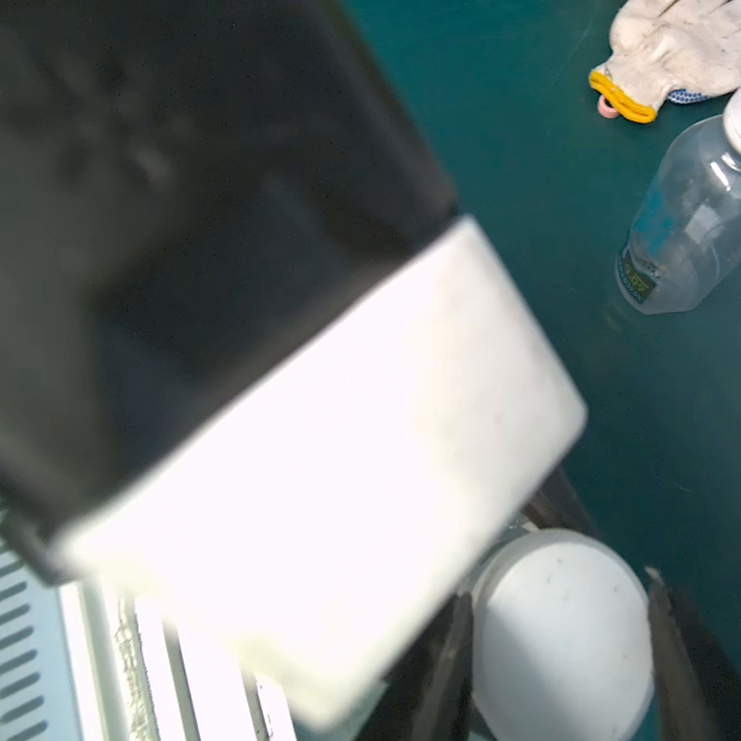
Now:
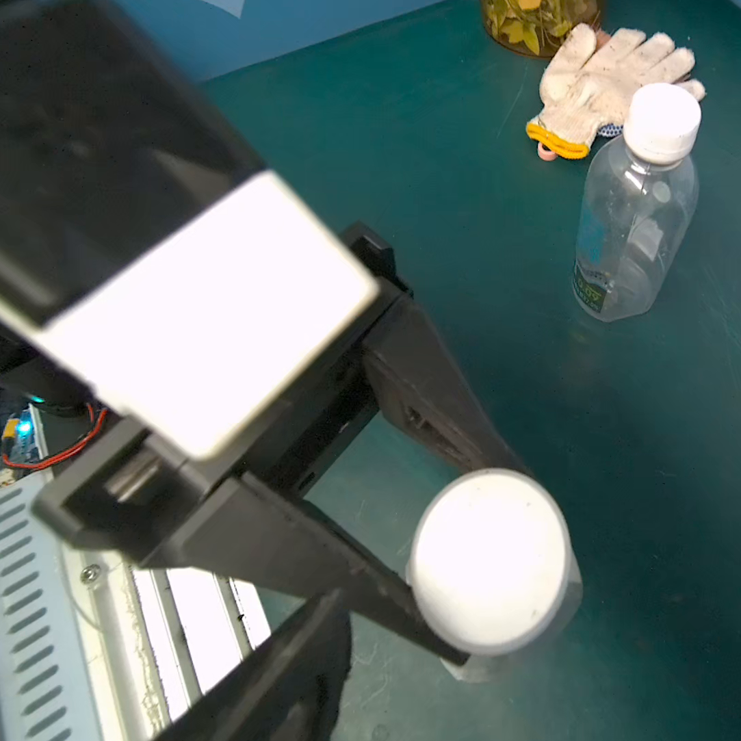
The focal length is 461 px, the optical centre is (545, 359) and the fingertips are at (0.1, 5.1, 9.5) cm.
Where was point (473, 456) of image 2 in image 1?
[539, 513]
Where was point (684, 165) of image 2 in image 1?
out of view
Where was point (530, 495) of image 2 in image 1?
[616, 576]
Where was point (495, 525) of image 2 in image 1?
[584, 619]
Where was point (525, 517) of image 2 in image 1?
[613, 608]
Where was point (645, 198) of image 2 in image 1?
[728, 197]
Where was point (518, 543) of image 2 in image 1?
[605, 644]
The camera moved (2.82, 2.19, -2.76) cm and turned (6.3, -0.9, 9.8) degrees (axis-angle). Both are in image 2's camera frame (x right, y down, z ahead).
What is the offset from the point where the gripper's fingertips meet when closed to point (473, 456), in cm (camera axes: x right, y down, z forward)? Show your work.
Same point in image 1: (539, 513)
Lens distortion: small
With the camera's turn undone = (539, 513) rotated by (-6.3, 0.9, -9.8) degrees = (578, 570)
Parallax in y = 570 - 456 = 114 px
Pixels from centre = 570 - 359 = 211 px
Depth = (focal length · move down - pixels from centre · move ahead) / parallax = (461 · 2.19 - 211 · (-2.76)) / 114 = (1009.59 - (-582.36)) / 114 = 1591.95 / 114 = 14.0 cm
Right of the camera ≈ -2.2 cm
Down from the camera ≈ 2.7 cm
From the fingertips = (right, down, depth) - fingertips = (-2.2, 2.7, 14.0) - (0.1, 5.1, 9.5) = (-2.3, -2.4, 4.5) cm
Between the fingers? no
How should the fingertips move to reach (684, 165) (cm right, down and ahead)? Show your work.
Same point in image 1: out of view, so can't triangulate
Depth by eye ≈ 26.5 cm
Right of the camera ≈ 8.0 cm
Down from the camera ≈ -10.3 cm
From the fingertips = (right, down, depth) - fingertips = (8.0, -10.3, 26.5) - (0.1, 5.1, 9.5) = (7.9, -15.4, 17.0) cm
Between the fingers? no
